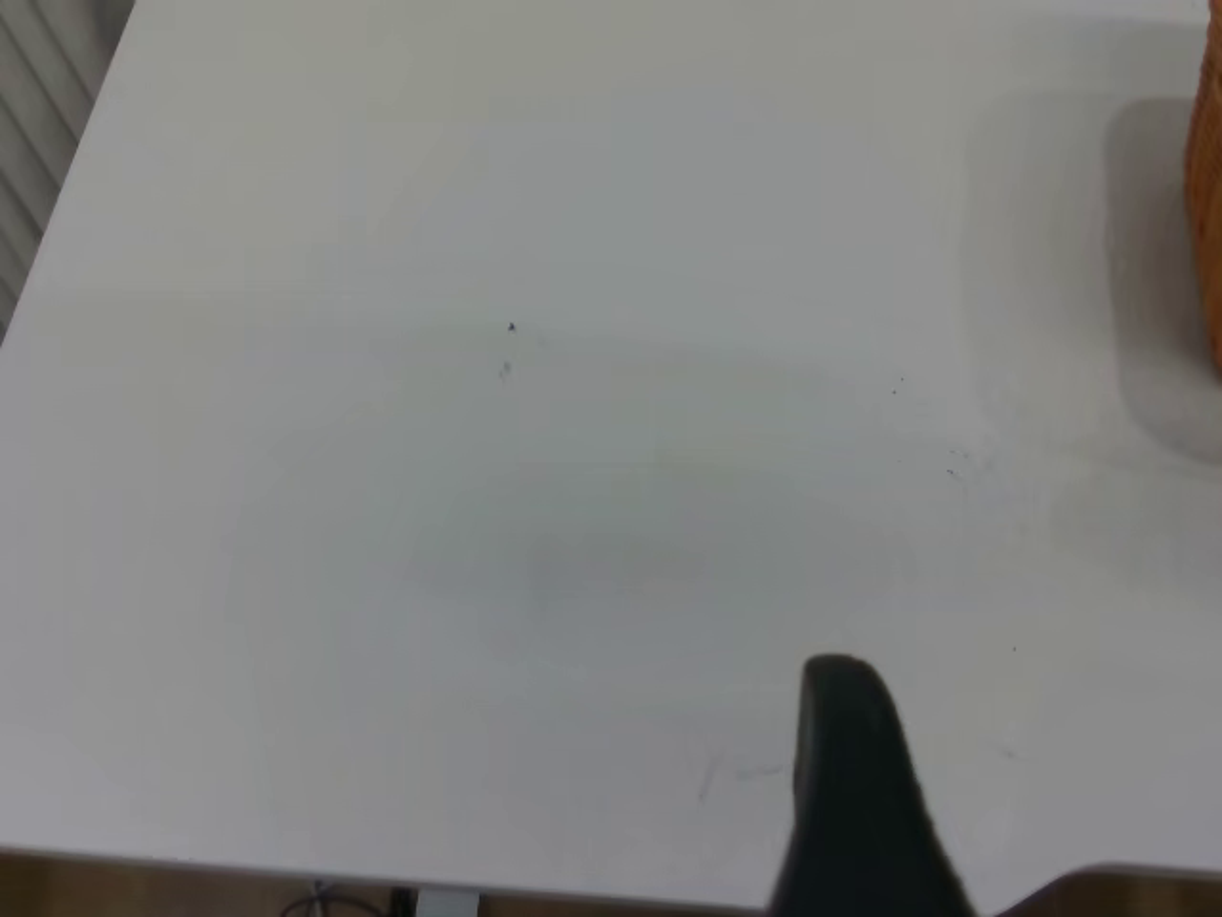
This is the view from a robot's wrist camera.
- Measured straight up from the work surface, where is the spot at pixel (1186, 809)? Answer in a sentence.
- It's 0.000 metres up.
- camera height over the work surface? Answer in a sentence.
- The camera is at 0.424 metres.
